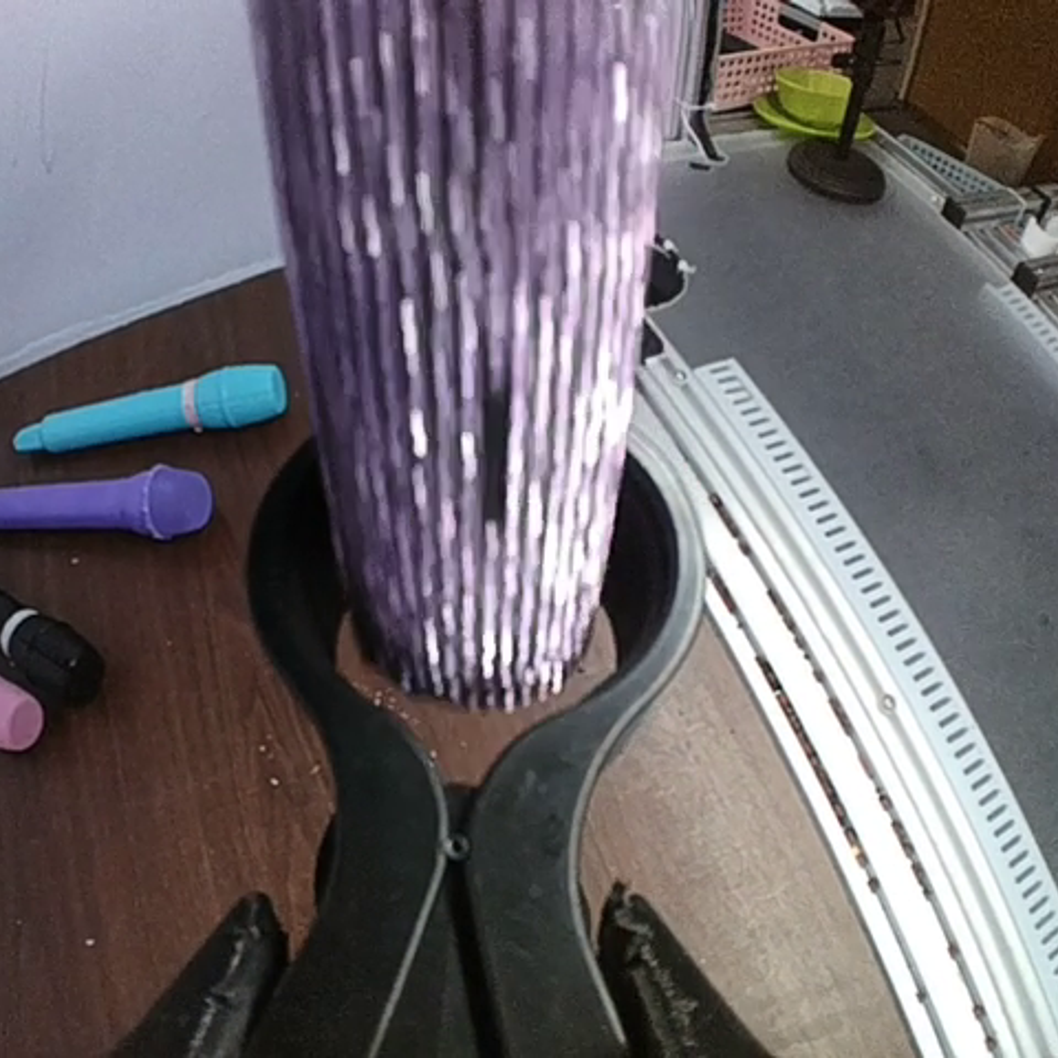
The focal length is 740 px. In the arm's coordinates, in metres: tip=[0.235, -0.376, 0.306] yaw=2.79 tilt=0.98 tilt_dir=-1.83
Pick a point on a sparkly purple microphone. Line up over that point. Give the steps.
Sparkly purple microphone: at (466, 144)
Going straight down, the gripper lands at: (442, 936)
Error right in the image ≈ 0.013 m
Error up in the image ≈ 0.056 m
Image right, in the arm's axes = (cos(yaw), sin(yaw)) = (cos(2.79), sin(2.79)) = (-0.939, 0.344)
Image up, in the arm's axes = (-sin(yaw), cos(yaw)) = (-0.344, -0.939)
Move = error right × image right + error up × image up = 0.013 × (-0.939, 0.344) + 0.056 × (-0.344, -0.939) = (-0.031, -0.048) m
New position = tip + move = (0.235, -0.376) + (-0.031, -0.048) = (0.204, -0.424) m
Length of the move = √((-0.031)² + (-0.048)²) = 0.057 m
Already lined up (within 0.02 m)? 0.057 ≥ 0.02, so no
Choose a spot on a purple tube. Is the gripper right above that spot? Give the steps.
Purple tube: at (162, 505)
Going straight down, the gripper lands at: (442, 936)
Error right in the image ≈ -0.219 m
Error up in the image ≈ 0.264 m
Image right, in the arm's axes = (cos(yaw), sin(yaw)) = (cos(2.79), sin(2.79)) = (-0.939, 0.344)
Image up, in the arm's axes = (-sin(yaw), cos(yaw)) = (-0.344, -0.939)
Move = error right × image right + error up × image up = -0.219 × (-0.939, 0.344) + 0.264 × (-0.344, -0.939) = (0.115, -0.323) m
New position = tip + move = (0.235, -0.376) + (0.115, -0.323) = (0.350, -0.699) m
Length of the move = √(0.115² + (-0.323)²) = 0.343 m
Lined up (within 0.02 m)? 0.343 ≥ 0.02, so no
